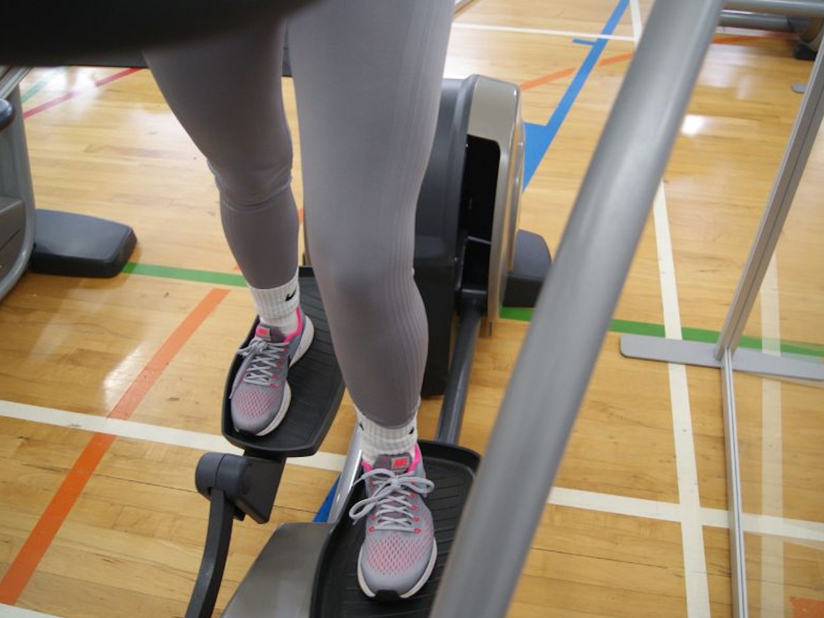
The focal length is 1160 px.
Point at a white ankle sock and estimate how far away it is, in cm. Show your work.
Pixel: (278, 305)
Endpoints: (270, 289), (293, 331)
Apparent size = sqrt((293 - 270)^2 + (331 - 289)^2) = 48 px
Actual size ≈ 8.2 cm
Depth = focal length * actual size / apparent size = 1160 * 8.2 / 48 = 198.2 cm
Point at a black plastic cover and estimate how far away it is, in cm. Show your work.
Pixel: (80, 245)
Endpoints: (35, 242), (132, 249)
Apparent size = sqrt((132 - 35)^2 + (249 - 242)^2) = 97 px
Actual size ≈ 22.8 cm
Depth = focal length * actual size / apparent size = 1160 * 22.8 / 97 = 272.7 cm
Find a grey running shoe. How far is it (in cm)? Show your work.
Pixel: (395, 526)
Endpoints: (393, 598), (396, 455)
Apparent size = sqrt((396 - 393)^2 + (598 - 455)^2) = 143 px
Actual size ≈ 21.6 cm
Depth = focal length * actual size / apparent size = 1160 * 21.6 / 143 = 175.2 cm
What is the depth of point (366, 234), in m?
1.49
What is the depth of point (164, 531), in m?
2.08
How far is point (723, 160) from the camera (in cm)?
321.5
